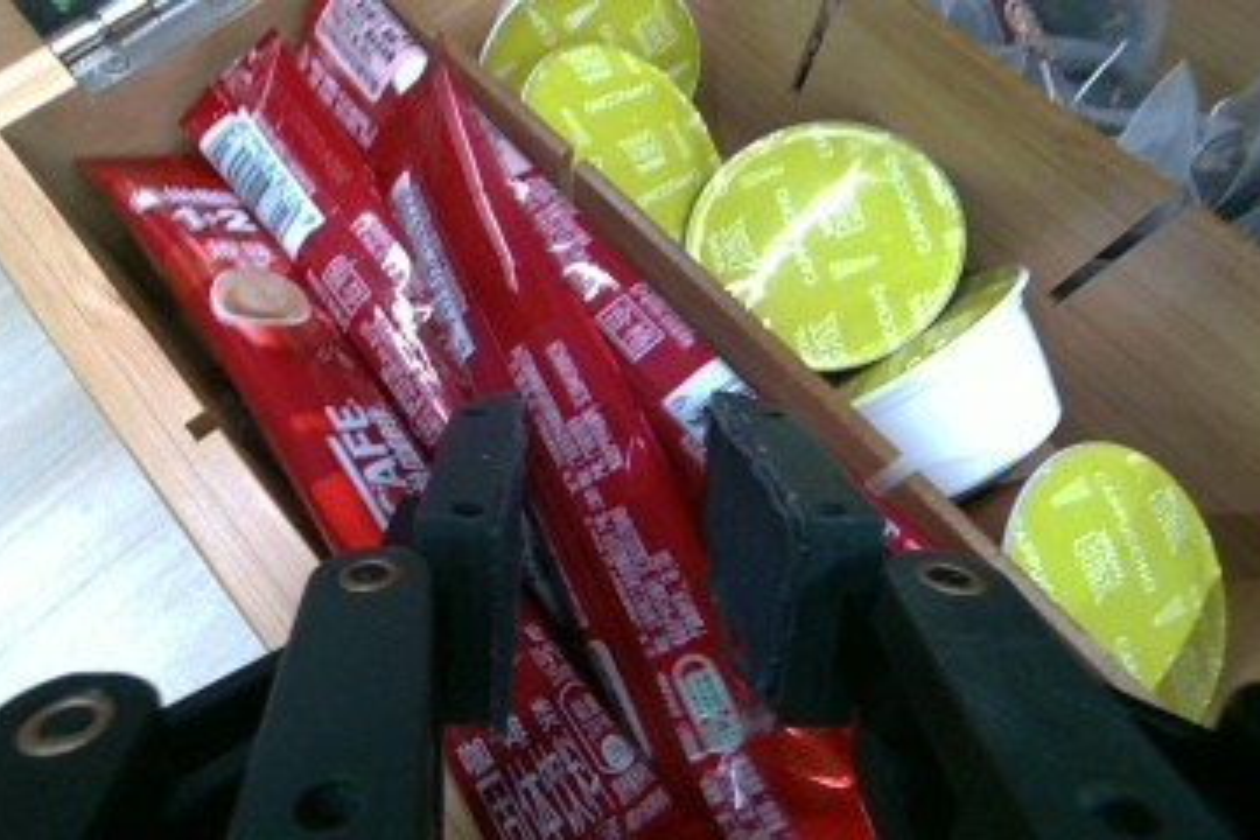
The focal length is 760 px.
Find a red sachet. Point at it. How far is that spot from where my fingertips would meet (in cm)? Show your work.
Where the fingertips would meet: pixel (618, 471), depth: about 11.4 cm
Red sachet: pixel (337, 439), depth: about 11.1 cm
Ahead = object depth - fingertip depth = 11.1 - 11.4 = -0.3 cm
Right of the fingertips: about -4.1 cm
Down from the fingertips: about -0.5 cm
Total distance = sqrt(ahead^2 + right^2 + down^2) = sqrt((-0.3)^2 + (-4.1)^2 + (-0.5)^2) = 4.1 cm
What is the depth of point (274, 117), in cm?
13.9
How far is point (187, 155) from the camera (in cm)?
14.8
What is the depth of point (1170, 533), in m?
0.135
